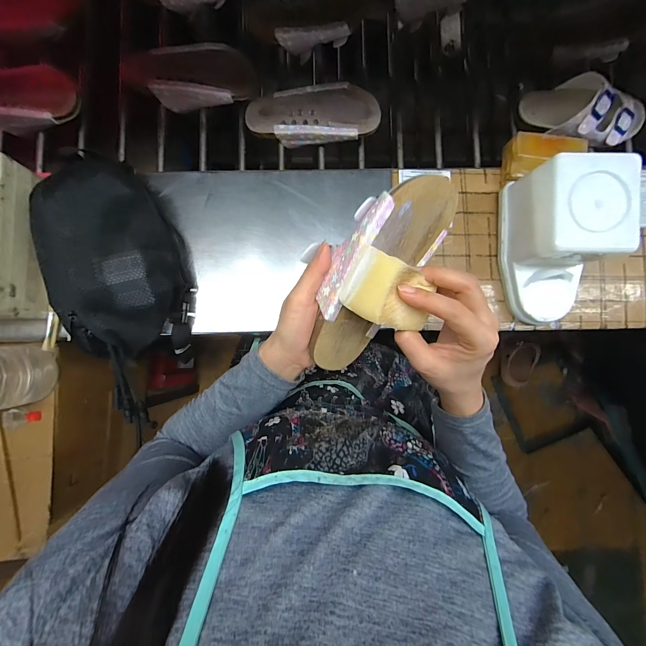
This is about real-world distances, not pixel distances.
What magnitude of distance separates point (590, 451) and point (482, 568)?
1480mm

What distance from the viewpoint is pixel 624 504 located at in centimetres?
125.6

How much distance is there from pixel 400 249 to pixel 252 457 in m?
0.215

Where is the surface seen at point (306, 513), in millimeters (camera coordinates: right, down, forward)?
(-11, 122, 197)

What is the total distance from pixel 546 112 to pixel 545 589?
2.072 feet

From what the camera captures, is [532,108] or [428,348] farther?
[532,108]

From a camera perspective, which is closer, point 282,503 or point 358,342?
point 282,503

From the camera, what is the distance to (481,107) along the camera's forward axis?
0.803 meters

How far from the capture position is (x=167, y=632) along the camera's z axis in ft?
0.475

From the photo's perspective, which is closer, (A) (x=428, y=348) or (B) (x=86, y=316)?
(A) (x=428, y=348)

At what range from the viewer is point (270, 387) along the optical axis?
31.4 cm

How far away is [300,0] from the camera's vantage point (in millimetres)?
487

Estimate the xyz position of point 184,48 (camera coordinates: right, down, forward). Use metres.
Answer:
(-0.216, -0.428, 0.482)

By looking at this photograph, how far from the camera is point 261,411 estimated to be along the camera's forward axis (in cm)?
33.4

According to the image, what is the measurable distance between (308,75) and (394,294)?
84.9 centimetres

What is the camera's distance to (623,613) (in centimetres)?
121.8

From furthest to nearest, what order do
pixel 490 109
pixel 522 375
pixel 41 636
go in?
pixel 522 375
pixel 490 109
pixel 41 636

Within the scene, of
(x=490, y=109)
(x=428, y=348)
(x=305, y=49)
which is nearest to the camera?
(x=428, y=348)

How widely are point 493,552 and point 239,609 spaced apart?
16.2 centimetres

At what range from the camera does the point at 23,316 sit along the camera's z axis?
392 mm

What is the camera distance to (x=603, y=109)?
45.6 cm

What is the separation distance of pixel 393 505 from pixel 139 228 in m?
0.404

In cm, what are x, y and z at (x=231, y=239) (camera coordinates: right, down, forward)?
(-12.9, -11.7, 43.5)
